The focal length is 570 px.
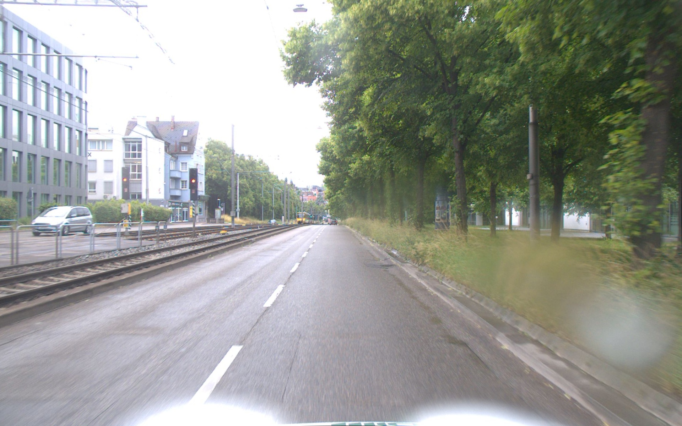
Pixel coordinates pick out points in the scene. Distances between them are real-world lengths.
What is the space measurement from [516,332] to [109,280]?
9528 millimetres

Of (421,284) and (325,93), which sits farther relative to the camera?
(325,93)

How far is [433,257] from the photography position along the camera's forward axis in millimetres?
13797

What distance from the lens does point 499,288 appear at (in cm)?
892

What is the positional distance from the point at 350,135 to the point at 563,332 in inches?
917

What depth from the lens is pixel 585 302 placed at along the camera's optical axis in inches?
240

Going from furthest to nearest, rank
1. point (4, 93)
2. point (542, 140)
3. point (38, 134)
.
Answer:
1. point (38, 134)
2. point (4, 93)
3. point (542, 140)

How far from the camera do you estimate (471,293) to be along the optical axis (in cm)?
1014

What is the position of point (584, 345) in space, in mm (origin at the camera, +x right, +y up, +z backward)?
(2437, -1324, -5865)

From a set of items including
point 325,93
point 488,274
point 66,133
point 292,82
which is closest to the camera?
point 488,274

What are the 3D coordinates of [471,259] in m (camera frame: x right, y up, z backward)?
(2.41, -0.92, -11.07)

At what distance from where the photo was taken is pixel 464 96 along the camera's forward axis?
54.0 feet

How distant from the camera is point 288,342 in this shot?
6989 millimetres

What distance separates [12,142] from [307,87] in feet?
143

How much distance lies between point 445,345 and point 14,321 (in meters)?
5.59

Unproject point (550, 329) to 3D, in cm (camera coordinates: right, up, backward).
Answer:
(235, -132, -661)

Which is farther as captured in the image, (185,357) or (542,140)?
(542,140)

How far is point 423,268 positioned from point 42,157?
51.7 m

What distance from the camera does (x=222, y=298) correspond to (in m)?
10.6

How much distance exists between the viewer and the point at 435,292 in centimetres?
1199

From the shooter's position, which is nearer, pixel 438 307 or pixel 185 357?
pixel 185 357

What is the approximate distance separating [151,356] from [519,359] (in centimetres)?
404

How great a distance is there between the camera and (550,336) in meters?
6.60
